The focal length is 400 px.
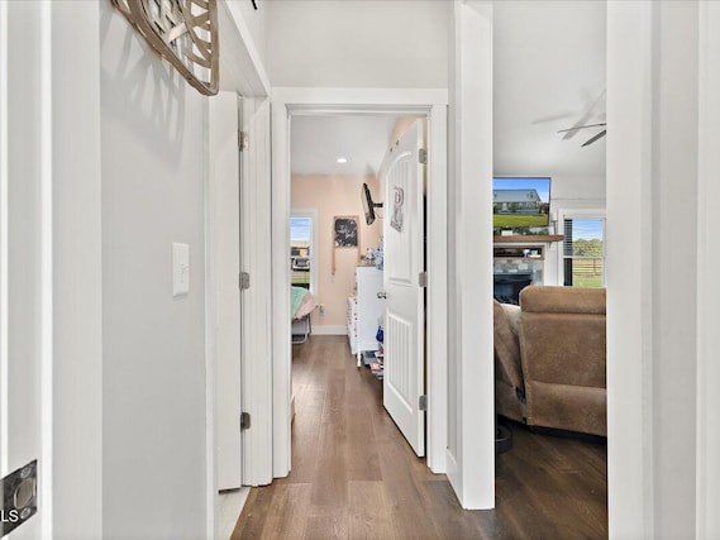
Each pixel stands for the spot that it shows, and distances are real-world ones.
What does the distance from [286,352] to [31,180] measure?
179 cm

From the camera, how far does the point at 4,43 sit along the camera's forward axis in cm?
34

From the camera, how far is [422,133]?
2262 mm

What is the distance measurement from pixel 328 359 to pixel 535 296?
8.89 ft

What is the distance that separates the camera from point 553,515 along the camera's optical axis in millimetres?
1731

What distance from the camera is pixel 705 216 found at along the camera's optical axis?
2.16 ft

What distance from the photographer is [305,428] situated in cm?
264

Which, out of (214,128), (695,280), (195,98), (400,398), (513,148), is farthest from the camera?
(513,148)

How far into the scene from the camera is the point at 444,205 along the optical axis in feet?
6.89

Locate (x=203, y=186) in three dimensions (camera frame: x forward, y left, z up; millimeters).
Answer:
(1116, 440, 234)

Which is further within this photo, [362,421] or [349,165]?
[349,165]

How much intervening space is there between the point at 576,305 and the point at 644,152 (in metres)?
1.88

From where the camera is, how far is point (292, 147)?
508cm

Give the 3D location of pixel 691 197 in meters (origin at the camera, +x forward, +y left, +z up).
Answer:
(0.68, -0.55, 0.12)

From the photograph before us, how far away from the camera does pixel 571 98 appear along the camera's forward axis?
13.1ft

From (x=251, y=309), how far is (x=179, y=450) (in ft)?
3.35

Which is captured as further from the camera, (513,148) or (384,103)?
(513,148)

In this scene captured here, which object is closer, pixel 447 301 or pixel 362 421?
pixel 447 301

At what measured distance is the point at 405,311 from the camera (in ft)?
8.23

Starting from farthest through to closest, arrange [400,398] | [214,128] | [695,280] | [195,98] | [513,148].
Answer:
[513,148]
[400,398]
[214,128]
[195,98]
[695,280]

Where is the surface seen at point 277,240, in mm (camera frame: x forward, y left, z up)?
(2034, 421, 148)

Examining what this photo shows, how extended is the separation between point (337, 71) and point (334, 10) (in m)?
0.32

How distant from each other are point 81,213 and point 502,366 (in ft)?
8.41
